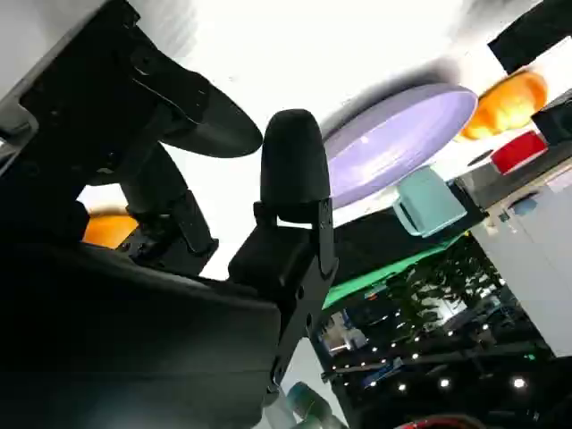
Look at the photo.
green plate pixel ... No green plate in this image
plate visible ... Yes
